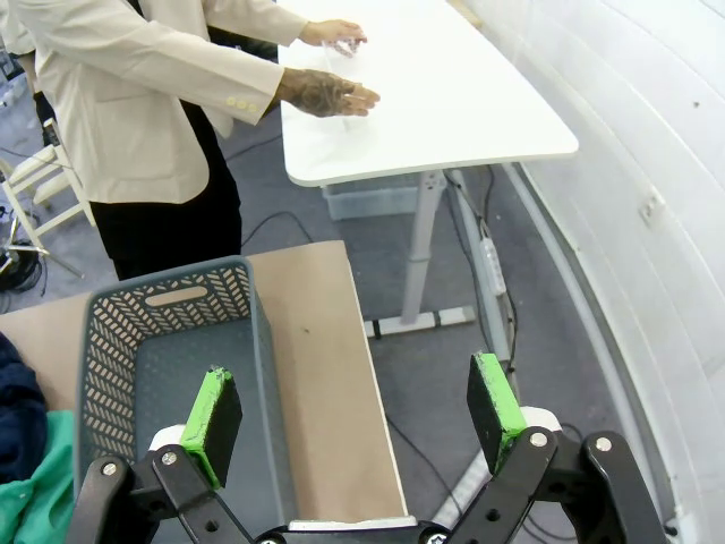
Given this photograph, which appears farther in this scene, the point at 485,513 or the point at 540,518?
the point at 540,518

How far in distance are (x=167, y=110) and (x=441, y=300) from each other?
1232 millimetres

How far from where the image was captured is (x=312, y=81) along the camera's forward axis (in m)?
0.537

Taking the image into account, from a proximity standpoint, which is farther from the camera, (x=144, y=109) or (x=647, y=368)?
(x=647, y=368)

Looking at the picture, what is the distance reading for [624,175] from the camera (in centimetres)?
116.8

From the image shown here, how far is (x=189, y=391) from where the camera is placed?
1.603ft

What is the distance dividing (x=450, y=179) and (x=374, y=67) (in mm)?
1053

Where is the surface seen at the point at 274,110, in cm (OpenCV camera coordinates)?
(-53.9, -103.6, 232.0)

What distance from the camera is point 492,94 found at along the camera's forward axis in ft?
2.730

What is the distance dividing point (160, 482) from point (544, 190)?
1924mm

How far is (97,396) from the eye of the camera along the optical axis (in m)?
0.395

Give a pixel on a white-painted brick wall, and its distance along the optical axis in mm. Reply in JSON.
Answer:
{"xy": [634, 136], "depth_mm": 1065}

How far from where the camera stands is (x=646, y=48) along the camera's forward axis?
0.881m

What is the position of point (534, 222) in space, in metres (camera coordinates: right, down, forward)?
(0.778, -0.270, 1.771)

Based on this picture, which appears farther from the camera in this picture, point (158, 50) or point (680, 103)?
point (680, 103)

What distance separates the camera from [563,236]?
164.2cm

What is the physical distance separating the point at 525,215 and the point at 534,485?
189.4 centimetres

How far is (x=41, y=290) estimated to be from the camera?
167.3 centimetres
